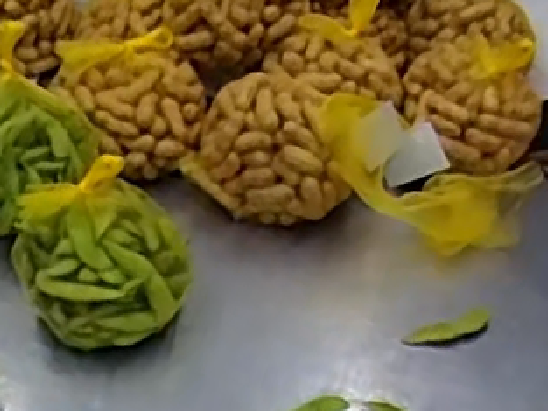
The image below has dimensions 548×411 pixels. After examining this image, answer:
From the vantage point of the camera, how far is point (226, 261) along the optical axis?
2.349 ft

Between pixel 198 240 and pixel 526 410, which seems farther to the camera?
pixel 198 240

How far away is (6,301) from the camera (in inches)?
26.25

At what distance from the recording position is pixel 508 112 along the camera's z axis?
763mm

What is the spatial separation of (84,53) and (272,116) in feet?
0.536

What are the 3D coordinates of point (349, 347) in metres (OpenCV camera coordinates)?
(0.052, 0.098, 0.673)

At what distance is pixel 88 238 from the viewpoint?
605 millimetres

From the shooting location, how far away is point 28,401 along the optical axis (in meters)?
0.600

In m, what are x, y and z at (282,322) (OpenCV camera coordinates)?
(0.006, 0.083, 0.692)

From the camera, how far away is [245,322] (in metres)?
0.685

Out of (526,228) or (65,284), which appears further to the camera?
(526,228)

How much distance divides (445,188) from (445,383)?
17.1cm

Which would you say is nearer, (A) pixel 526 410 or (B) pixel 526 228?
(A) pixel 526 410

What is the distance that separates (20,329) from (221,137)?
7.63 inches

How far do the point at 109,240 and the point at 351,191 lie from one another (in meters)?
0.198

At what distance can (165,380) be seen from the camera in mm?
639

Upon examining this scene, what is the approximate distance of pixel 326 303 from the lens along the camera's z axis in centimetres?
70.0

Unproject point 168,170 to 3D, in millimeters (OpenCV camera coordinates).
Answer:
(-82, -27, 768)

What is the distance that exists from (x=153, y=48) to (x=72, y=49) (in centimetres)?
6.3

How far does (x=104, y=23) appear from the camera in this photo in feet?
2.743

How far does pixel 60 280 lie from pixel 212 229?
0.162m
